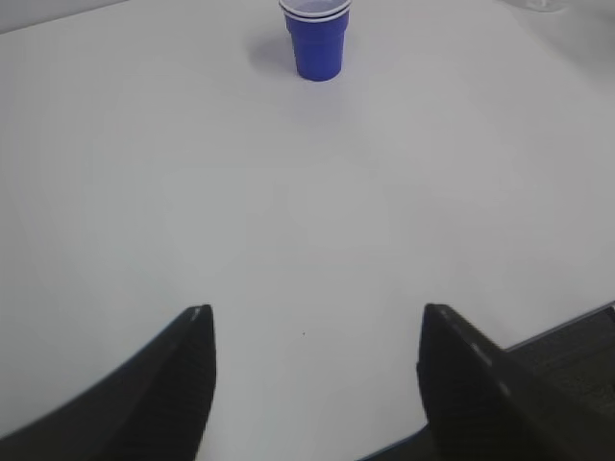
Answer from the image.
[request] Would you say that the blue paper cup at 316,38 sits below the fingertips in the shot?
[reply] no
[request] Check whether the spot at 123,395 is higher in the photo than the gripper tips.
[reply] no
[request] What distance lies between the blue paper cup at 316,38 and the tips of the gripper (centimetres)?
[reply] 40.0
